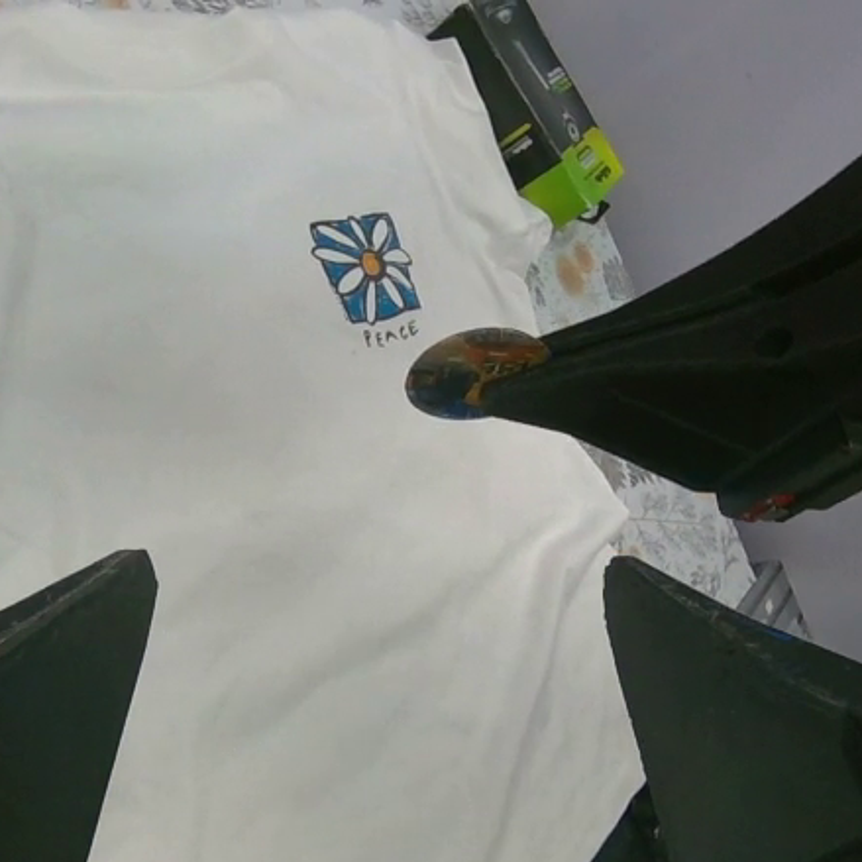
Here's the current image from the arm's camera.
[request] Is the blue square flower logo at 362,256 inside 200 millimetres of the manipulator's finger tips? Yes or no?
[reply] No
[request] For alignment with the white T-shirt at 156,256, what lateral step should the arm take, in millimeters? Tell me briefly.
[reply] Approximately 115 millimetres to the left.
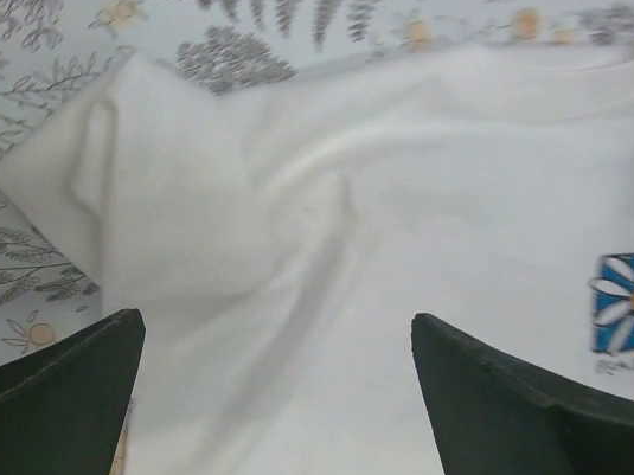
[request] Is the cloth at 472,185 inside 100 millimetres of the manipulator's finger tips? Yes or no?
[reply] No
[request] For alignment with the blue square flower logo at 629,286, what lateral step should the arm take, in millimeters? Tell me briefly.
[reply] Approximately 241 millimetres to the right.
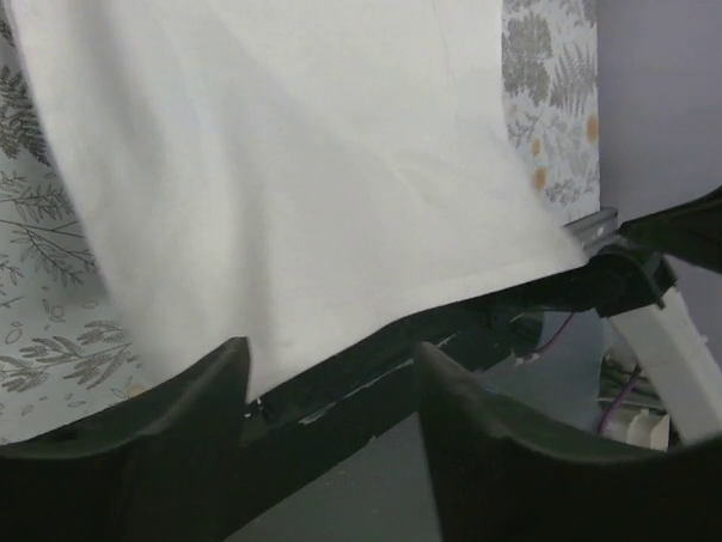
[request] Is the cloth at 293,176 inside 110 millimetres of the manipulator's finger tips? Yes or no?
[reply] No
